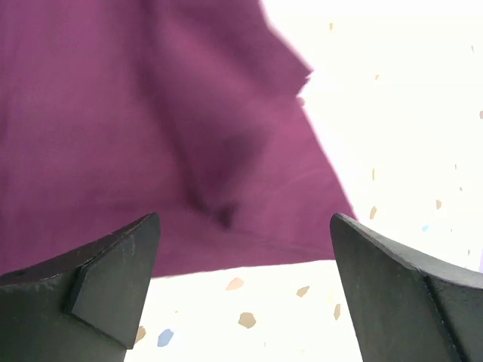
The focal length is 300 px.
approach-axis distance from the fingertips to the cloth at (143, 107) - 64 mm.
the cloth side relative to gripper (left/right) - Left.
